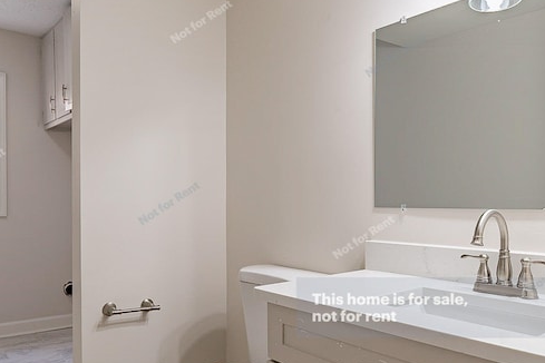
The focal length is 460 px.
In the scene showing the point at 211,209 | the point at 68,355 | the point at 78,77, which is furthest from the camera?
the point at 68,355

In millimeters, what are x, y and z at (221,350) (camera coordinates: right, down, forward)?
(-270, 890, 2381)

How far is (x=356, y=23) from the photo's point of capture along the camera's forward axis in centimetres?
179

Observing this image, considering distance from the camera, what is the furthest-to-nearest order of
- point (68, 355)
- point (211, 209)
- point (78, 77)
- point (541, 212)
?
point (68, 355)
point (211, 209)
point (78, 77)
point (541, 212)

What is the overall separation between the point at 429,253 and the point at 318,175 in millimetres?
609

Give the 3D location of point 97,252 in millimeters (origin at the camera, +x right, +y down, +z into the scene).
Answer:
(-761, 308, 1977)

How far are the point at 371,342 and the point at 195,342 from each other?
1.49m

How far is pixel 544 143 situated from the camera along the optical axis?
1.28m

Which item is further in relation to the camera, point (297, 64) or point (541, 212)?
point (297, 64)

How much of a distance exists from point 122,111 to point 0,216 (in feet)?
7.24

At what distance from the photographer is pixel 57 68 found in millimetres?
3470

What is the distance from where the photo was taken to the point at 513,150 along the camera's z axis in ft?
4.43

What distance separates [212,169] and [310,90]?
2.34ft

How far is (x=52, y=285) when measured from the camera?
385cm

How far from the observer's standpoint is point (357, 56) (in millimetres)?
1786

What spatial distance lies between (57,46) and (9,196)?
1249mm

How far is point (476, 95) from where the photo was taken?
1439mm

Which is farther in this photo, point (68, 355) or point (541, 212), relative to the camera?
point (68, 355)

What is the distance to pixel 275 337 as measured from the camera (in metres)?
1.24

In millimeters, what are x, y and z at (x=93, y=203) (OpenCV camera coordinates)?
(-775, 94, 1972)

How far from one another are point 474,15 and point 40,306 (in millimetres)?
3803

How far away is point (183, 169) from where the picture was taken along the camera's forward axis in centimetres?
228
